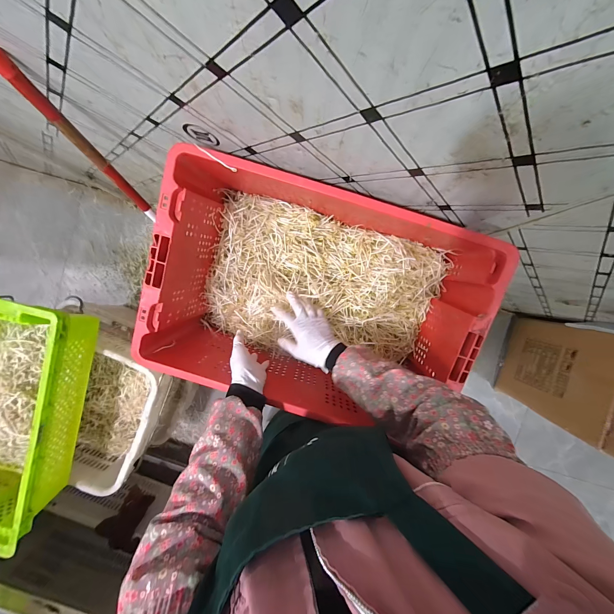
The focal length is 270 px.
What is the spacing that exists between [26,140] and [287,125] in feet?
3.171

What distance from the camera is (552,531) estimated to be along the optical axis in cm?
17.9

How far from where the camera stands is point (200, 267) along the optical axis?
0.606 m

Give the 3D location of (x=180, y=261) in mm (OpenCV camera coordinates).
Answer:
(-238, -86, 513)

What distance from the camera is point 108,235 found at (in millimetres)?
1365

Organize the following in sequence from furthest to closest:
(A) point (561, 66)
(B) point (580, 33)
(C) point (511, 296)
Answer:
(C) point (511, 296)
(A) point (561, 66)
(B) point (580, 33)

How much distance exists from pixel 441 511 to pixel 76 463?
1.185 metres

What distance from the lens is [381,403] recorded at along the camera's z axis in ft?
1.416

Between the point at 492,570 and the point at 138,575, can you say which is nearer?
the point at 492,570

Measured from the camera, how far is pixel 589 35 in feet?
0.517

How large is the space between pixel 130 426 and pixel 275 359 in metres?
0.665

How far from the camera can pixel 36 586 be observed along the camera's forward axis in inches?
45.17

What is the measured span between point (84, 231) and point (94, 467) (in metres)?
1.113

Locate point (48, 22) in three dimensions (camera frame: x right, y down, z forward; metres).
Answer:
(-0.265, -0.291, 0.280)

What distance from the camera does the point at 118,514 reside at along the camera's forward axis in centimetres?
96.4

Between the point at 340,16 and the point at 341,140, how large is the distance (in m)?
0.147

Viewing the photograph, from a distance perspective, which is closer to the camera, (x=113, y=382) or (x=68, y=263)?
(x=113, y=382)

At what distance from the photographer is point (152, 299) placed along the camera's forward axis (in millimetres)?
493

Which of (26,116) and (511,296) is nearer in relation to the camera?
(26,116)

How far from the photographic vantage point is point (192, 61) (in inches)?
10.72

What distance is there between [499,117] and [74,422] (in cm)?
111.6

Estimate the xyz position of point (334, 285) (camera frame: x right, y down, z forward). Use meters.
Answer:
(0.062, -0.049, 0.622)

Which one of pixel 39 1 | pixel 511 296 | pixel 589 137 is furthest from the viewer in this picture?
pixel 511 296
